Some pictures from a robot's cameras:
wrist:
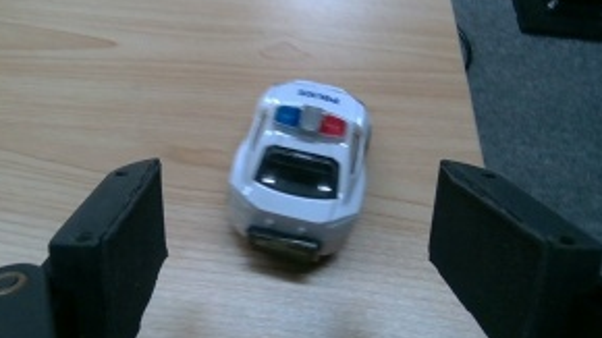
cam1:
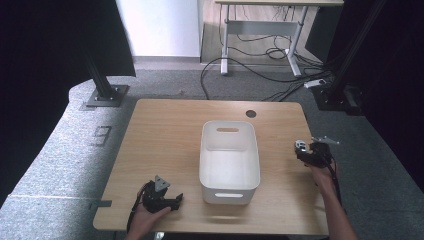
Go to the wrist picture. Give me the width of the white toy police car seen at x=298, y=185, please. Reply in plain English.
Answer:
The breadth of the white toy police car seen at x=298, y=185 is about 40 mm.
